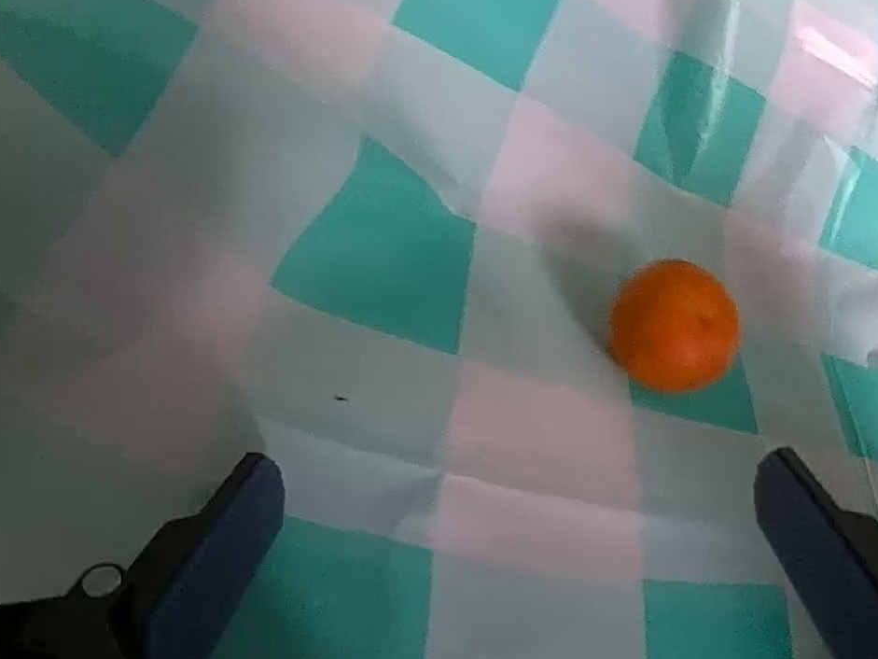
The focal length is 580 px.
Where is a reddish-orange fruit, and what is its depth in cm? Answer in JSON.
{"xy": [675, 325], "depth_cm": 16.8}
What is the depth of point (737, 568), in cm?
15.0
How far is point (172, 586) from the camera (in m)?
0.06
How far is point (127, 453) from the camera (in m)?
0.10
